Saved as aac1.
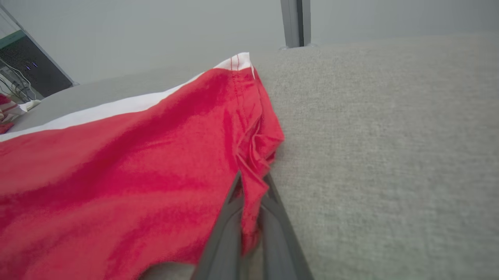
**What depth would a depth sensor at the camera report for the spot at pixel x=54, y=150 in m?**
0.168

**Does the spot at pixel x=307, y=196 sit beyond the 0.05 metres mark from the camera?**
yes

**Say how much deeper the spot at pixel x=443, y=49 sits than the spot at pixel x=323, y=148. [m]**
0.042

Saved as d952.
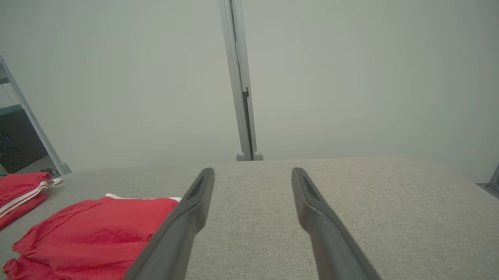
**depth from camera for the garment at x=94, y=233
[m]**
0.238

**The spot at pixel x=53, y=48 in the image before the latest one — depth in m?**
0.732

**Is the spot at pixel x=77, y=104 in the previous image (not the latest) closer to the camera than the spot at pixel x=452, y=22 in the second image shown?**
yes

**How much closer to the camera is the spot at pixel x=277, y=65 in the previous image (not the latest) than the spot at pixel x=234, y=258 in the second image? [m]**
0.048

